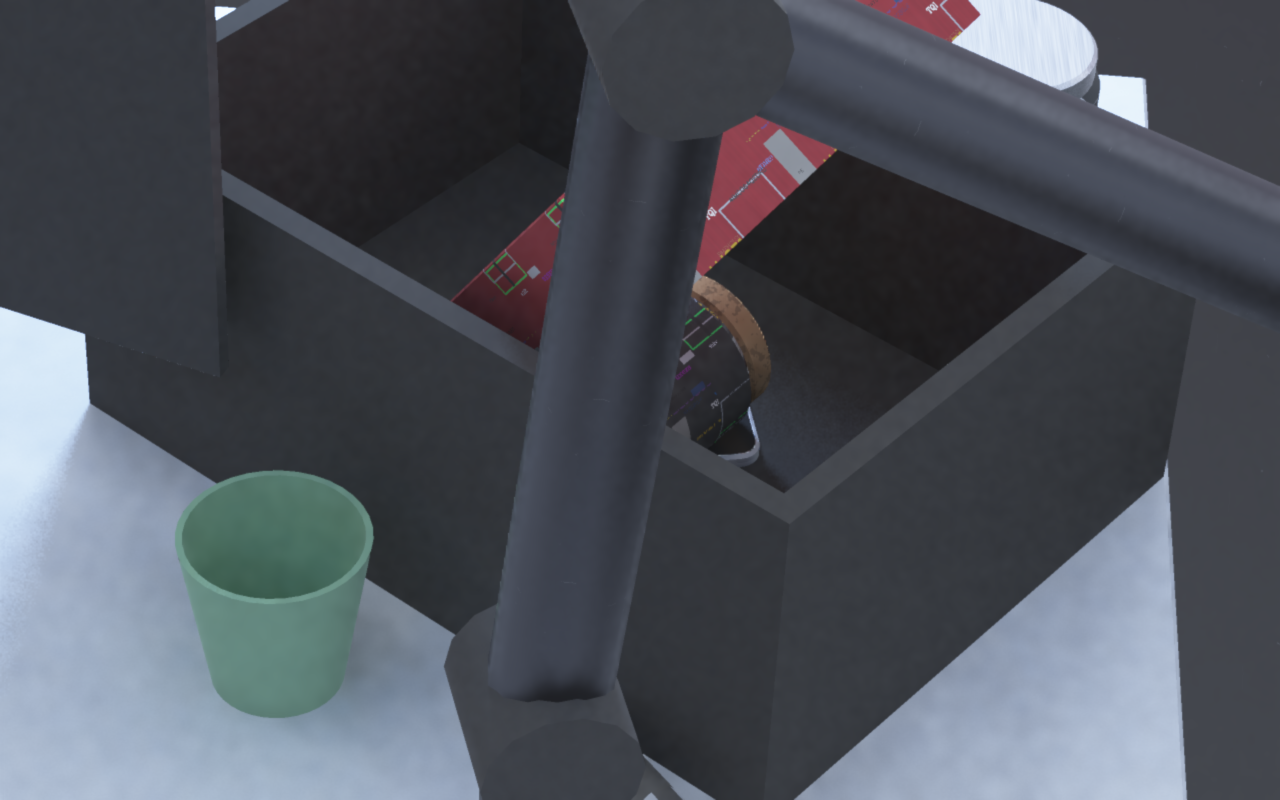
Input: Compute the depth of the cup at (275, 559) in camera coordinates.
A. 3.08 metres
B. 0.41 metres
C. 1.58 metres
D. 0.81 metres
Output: C
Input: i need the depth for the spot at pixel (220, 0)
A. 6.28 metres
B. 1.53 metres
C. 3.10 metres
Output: C
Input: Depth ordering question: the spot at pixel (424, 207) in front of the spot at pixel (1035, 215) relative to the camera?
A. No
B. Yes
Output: A
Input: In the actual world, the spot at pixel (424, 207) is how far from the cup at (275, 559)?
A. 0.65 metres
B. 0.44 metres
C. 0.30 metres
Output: C
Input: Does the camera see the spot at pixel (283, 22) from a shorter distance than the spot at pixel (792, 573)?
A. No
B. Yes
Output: A
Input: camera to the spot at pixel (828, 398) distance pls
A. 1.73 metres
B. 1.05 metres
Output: A
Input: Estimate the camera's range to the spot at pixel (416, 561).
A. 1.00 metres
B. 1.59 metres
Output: B
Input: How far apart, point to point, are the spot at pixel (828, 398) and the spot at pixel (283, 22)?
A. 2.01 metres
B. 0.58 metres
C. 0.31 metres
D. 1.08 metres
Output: C
